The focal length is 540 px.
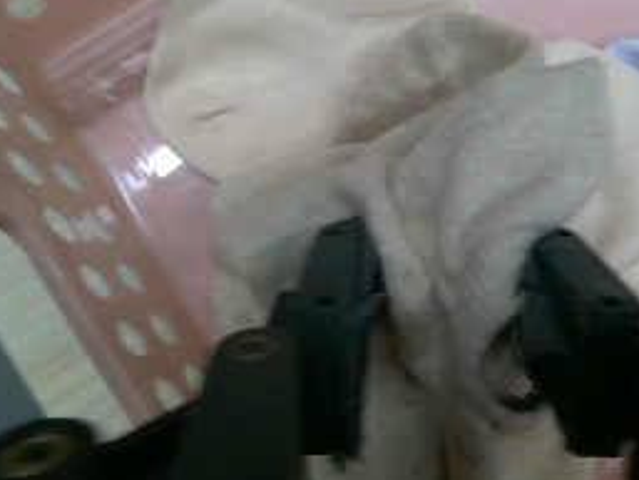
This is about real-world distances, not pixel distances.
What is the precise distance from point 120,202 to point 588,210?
12.8 centimetres

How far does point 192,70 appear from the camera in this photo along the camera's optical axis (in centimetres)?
15.8

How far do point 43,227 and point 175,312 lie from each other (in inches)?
1.66

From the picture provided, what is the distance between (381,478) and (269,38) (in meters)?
0.12

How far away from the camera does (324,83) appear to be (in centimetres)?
15.7

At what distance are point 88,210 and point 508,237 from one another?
0.347 feet

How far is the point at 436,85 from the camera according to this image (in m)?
0.13

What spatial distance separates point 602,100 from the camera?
89 millimetres

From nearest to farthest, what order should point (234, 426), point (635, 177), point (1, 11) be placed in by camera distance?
point (234, 426), point (635, 177), point (1, 11)

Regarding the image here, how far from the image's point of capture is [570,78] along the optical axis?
90 millimetres

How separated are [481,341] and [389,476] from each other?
0.097 feet

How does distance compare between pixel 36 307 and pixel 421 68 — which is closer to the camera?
pixel 421 68

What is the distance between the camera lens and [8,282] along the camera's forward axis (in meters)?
0.17

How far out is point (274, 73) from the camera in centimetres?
15.8

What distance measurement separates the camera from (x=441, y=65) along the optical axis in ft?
0.42

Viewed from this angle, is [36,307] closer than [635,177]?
No

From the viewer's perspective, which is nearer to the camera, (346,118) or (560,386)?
(560,386)

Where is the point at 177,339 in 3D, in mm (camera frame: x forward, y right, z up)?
(141, -35, -25)

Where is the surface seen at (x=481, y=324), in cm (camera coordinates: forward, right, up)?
(8.4, 2.6, -1.4)

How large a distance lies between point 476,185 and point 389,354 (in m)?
0.03

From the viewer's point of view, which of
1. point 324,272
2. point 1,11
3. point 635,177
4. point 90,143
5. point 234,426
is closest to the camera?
point 234,426

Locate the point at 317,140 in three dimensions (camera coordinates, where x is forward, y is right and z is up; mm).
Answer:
(156, 0, 28)

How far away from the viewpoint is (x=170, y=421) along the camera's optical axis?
0.07 meters
